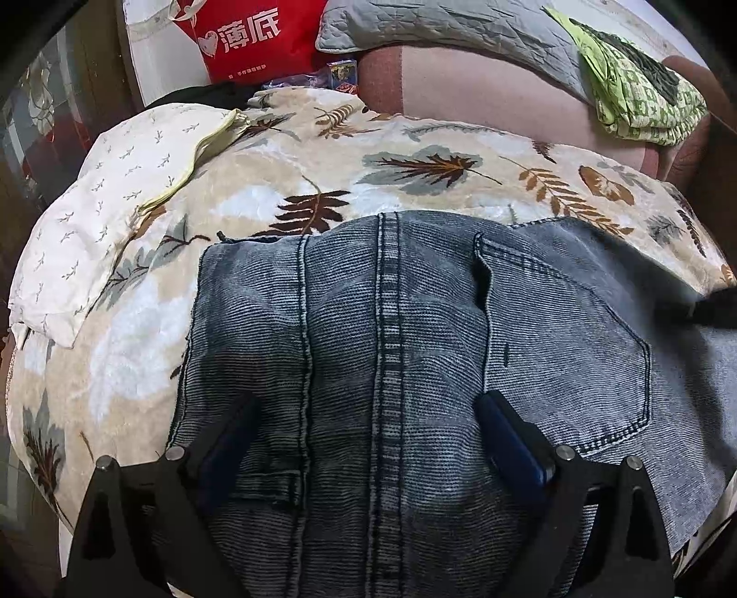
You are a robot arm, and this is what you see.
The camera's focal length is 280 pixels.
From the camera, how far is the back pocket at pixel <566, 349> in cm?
11.6 centimetres
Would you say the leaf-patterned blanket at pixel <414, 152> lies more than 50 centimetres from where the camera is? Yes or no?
No
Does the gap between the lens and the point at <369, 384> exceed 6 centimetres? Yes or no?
Yes
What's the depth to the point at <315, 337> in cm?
10.4 centimetres
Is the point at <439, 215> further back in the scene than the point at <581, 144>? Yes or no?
No
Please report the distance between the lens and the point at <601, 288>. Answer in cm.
14.4 centimetres
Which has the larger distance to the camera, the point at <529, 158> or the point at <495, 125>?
The point at <495, 125>
